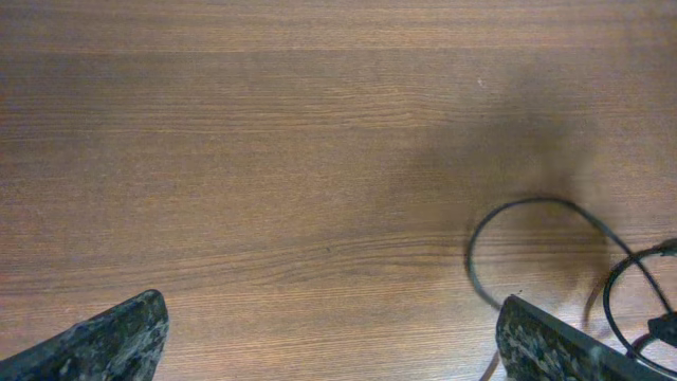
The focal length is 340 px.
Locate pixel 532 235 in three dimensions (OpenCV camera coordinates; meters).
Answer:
(0.224, 0.051, 0.396)

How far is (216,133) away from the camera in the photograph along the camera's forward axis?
1.281ft

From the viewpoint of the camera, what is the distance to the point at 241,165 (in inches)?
15.15

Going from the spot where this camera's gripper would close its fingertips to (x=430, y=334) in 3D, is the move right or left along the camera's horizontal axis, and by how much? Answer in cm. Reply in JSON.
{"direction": "right", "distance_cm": 9.7}

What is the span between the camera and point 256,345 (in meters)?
0.346

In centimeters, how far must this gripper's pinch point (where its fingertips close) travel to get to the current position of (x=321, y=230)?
28.2

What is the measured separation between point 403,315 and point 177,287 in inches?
9.35

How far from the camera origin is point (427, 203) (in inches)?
15.50

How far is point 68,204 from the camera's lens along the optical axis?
1.179 ft

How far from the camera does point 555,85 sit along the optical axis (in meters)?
0.444

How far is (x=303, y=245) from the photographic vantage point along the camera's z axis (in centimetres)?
37.2

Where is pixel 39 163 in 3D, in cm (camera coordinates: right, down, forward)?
(-32.3, -3.0, 36.6)

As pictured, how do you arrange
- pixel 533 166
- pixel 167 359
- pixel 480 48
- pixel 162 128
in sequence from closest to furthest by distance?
pixel 167 359 → pixel 162 128 → pixel 533 166 → pixel 480 48

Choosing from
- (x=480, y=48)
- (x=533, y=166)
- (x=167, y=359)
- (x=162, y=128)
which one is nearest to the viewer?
(x=167, y=359)

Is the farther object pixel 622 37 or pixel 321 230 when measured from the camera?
pixel 622 37

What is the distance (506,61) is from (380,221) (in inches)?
10.74

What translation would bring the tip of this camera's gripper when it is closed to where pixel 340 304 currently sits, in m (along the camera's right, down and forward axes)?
(0.002, 0.085, 0.266)

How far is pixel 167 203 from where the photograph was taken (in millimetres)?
369

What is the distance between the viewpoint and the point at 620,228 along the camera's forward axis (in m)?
0.408

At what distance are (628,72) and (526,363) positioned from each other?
547 millimetres

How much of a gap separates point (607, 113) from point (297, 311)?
1.508 feet

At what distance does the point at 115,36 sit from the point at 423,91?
377 mm

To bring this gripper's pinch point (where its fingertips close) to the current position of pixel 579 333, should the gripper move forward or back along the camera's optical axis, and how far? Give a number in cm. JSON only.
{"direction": "back", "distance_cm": 2.3}

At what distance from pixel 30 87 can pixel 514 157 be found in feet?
1.864

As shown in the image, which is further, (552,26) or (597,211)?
(552,26)

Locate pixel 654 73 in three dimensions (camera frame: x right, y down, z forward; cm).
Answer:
(42.7, -15.9, 46.1)
